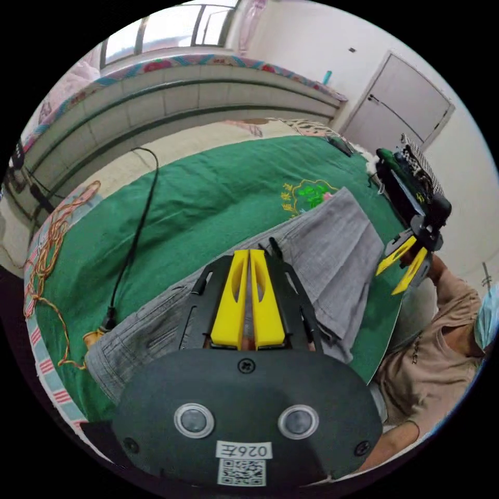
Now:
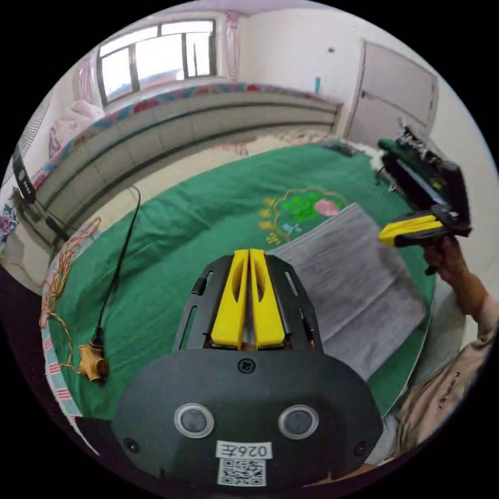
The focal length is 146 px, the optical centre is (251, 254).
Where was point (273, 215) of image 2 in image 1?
[292, 199]
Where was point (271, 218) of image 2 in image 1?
[291, 201]
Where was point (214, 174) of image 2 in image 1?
[236, 150]
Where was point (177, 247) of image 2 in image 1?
[207, 217]
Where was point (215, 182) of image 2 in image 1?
[239, 159]
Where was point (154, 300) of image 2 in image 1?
[188, 269]
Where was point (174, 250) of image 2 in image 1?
[204, 220]
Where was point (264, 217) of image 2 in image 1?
[285, 199]
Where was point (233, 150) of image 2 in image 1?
[248, 128]
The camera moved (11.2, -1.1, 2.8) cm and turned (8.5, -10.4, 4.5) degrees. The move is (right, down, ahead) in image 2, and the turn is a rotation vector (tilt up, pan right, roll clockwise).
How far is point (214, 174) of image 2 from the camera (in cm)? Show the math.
In image 1: (236, 150)
Lens distortion: too large to triangulate
Estimated depth ~ 38.0 cm
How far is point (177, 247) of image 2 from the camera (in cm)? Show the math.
In image 1: (207, 217)
Lens distortion: too large to triangulate
Estimated depth ~ 28.1 cm
